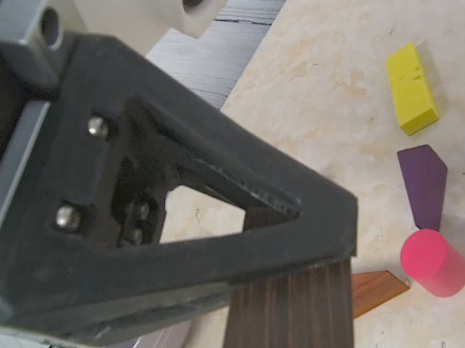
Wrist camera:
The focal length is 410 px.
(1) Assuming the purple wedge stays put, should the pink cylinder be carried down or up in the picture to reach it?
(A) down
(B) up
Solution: (B) up
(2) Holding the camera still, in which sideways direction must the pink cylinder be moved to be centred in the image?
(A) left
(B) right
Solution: (A) left
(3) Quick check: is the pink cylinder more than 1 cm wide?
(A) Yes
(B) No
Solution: (A) Yes
